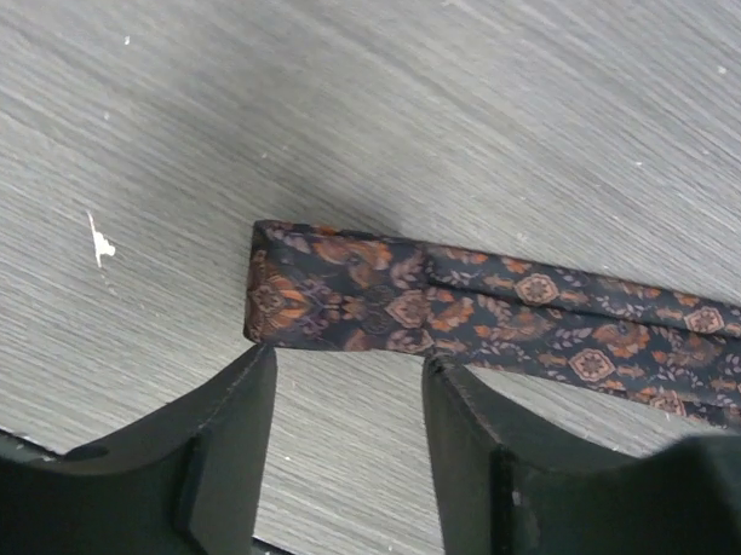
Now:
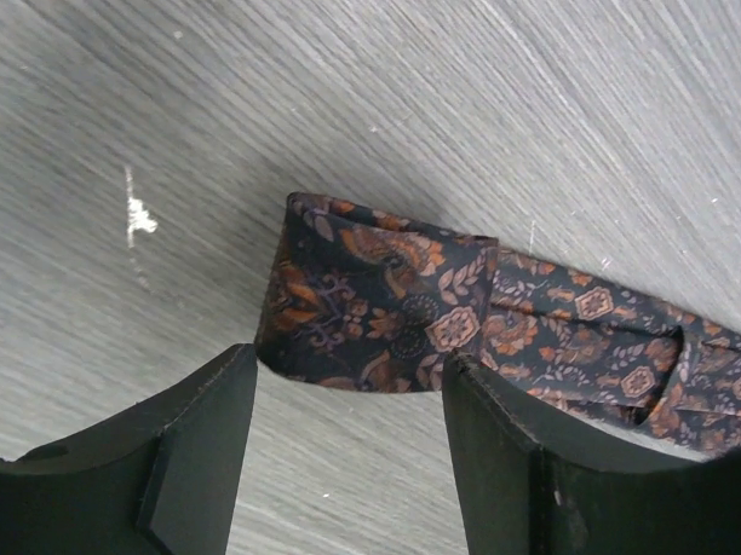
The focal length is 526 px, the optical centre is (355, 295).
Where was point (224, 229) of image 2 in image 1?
[163, 247]
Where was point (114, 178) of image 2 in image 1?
[81, 220]
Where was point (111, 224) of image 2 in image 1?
[84, 252]
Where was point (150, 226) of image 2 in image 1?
[111, 251]
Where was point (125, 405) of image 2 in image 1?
[114, 383]
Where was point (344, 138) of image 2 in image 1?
[242, 166]
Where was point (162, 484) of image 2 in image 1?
on the gripper
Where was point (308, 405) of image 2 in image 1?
hidden
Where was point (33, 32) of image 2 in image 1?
[17, 133]
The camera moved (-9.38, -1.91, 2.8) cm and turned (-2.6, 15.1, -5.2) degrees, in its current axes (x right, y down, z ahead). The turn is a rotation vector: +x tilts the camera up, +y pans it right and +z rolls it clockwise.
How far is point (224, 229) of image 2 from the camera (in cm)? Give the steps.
Same point in image 1: (163, 247)
Lens distortion: small
With the camera's turn undone = (163, 247) rotated by (2.6, -15.1, 5.2) degrees = (-10, 187)
Parallax in x = -10 - 224 = -234 px
Pixels from centre = -10 - 355 = -365 px
Depth = (focal length · move right - pixels from centre · move ahead) / parallax = (526 · (-9.38) - (-365) · 2.8) / (-234) = (-4933.88 - (-1022)) / (-234) = -3911.88 / (-234) = 16.7 cm
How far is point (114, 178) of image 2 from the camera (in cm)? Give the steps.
Same point in image 1: (81, 220)
Lens distortion: small
With the camera's turn undone = (81, 220) rotated by (2.6, -15.1, 5.2) degrees = (-121, 140)
Parallax in x = -121 - 114 = -235 px
Pixels from centre = -121 - 355 = -476 px
Depth = (focal length · move right - pixels from centre · move ahead) / parallax = (526 · (-9.38) - (-476) · 2.8) / (-235) = (-4933.88 - (-1332.8)) / (-235) = -3601.08 / (-235) = 15.3 cm
